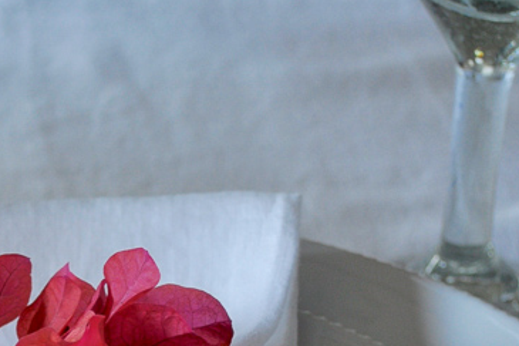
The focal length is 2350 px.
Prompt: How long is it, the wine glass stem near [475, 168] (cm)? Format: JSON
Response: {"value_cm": 5.8}

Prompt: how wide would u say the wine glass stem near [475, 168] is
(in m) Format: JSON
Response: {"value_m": 0.013}

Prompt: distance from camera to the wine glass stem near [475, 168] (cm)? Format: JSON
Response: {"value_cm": 64.6}

